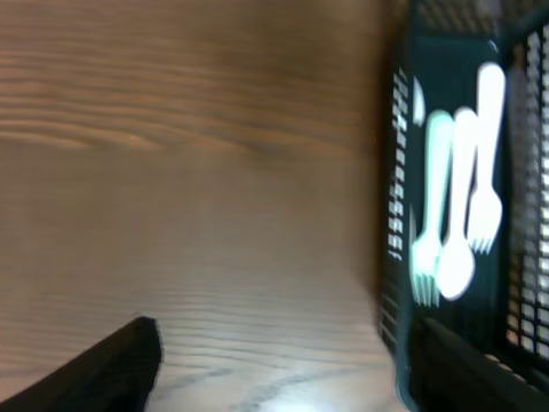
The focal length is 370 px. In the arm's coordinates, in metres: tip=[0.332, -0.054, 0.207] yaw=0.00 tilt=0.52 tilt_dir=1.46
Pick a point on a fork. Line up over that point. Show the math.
Fork: at (486, 206)
Spot straight below the gripper: (262, 262)
Error right in the image: about 0.182 m
Error up in the image: about 0.047 m
Image right, in the arm's axes = (cos(yaw), sin(yaw)) = (cos(0.00), sin(0.00)) = (1.000, 0.000)
Image up, in the arm's axes = (-sin(yaw), cos(yaw)) = (0.000, 1.000)
Move = error right * image right + error up * image up = 0.182 * (1.000, 0.000) + 0.047 * (0.000, 1.000) = (0.182, 0.047) m
Goal = tip + move = (0.332, -0.054) + (0.182, 0.047) = (0.514, -0.007) m
Distance to move = sqrt(0.182^2 + 0.047^2) = 0.188 m
Lined up already (within 0.02 m)? 0.188 >= 0.02, so no
